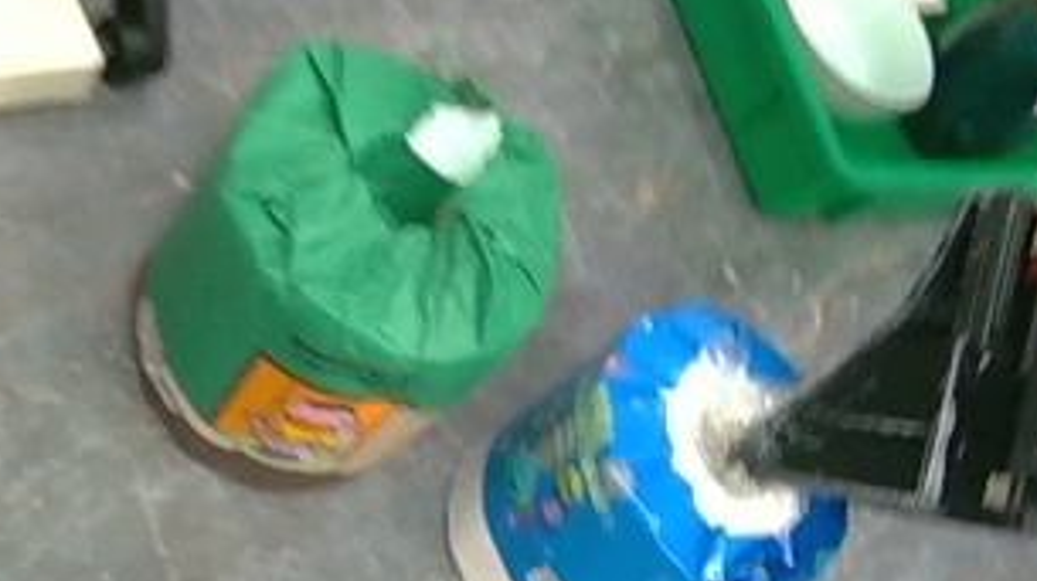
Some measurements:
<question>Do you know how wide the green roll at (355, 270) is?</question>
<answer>Around 10.2 cm.</answer>
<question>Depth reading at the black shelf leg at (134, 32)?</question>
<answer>Around 49.7 cm.</answer>
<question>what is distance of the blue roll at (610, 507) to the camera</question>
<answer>Around 43.4 cm.</answer>
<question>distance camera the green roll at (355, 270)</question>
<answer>Around 38.5 cm.</answer>
